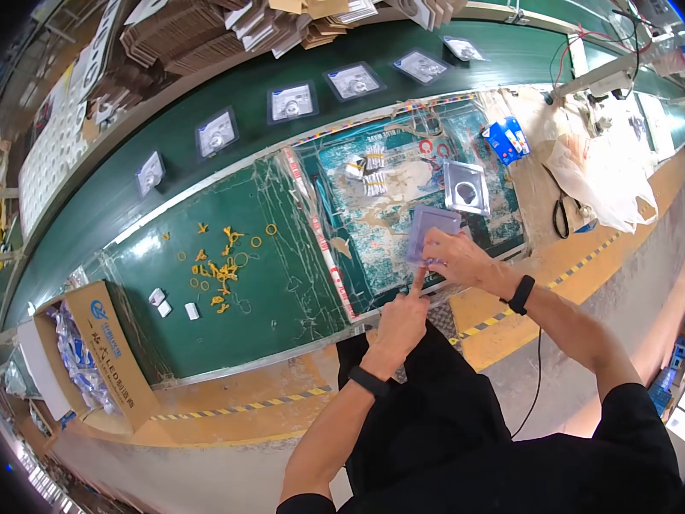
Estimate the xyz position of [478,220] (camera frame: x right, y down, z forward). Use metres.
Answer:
(0.288, -0.077, 0.503)

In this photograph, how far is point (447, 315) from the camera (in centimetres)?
132.4

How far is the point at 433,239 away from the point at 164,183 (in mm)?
583

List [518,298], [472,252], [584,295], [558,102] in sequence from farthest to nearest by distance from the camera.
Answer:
1. [584,295]
2. [558,102]
3. [472,252]
4. [518,298]

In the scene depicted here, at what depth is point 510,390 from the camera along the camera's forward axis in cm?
153.1

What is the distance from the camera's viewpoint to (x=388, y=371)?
37.1 centimetres

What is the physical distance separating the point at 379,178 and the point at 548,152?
46.0cm

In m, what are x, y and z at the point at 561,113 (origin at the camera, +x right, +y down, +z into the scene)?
(0.603, -0.398, 0.452)

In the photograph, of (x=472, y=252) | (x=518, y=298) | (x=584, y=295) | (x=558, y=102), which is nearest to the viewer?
(x=518, y=298)

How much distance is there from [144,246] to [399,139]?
615 mm

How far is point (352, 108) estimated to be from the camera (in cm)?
47.0

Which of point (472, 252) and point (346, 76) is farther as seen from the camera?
point (346, 76)

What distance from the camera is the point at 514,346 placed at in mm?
1420

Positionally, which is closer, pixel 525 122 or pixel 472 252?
pixel 472 252

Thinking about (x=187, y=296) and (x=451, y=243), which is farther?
(x=187, y=296)

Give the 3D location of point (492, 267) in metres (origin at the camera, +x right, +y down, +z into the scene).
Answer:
(0.242, 0.018, 0.374)

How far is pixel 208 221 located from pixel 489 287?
0.54 metres

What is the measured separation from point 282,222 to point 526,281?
44.8cm

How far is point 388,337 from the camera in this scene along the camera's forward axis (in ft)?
1.31

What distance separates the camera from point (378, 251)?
1.667ft

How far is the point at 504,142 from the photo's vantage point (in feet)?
1.47

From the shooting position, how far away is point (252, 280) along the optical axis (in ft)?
1.67

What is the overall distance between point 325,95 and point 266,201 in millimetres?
249
